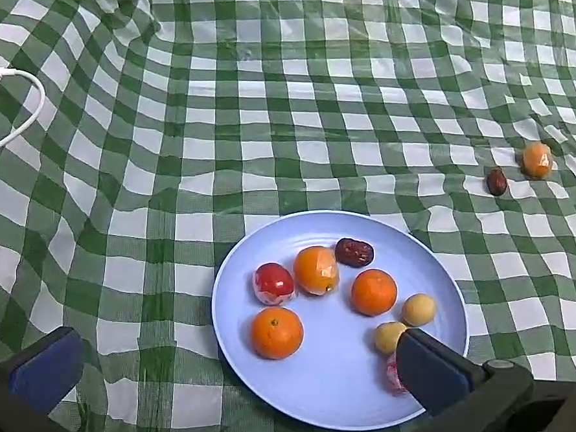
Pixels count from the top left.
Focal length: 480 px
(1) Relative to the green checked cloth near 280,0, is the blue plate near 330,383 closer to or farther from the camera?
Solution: closer
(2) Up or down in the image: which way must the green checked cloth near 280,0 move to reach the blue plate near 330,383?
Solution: down
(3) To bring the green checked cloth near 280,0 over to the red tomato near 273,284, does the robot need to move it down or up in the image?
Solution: down
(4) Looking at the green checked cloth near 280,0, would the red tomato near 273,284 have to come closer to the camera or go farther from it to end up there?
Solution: farther
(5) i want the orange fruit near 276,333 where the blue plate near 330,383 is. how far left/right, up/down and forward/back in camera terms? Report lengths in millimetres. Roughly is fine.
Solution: 39 to the right, 38 down, 1 back
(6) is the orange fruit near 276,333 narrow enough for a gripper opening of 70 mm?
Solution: yep
